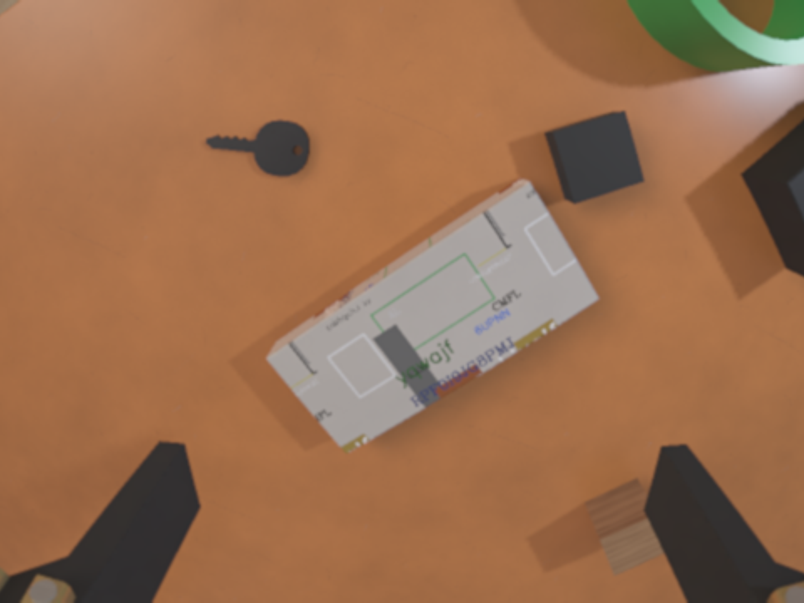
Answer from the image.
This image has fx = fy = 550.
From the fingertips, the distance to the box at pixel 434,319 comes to 115 millimeters.
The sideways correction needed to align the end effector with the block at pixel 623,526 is 100 millimeters to the right.
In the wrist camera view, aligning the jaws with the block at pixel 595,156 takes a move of 67 millimeters to the right and 58 millimeters up.
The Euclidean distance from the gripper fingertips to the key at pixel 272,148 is 158 millimeters.
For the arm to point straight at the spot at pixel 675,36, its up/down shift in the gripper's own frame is 110 millimeters up.
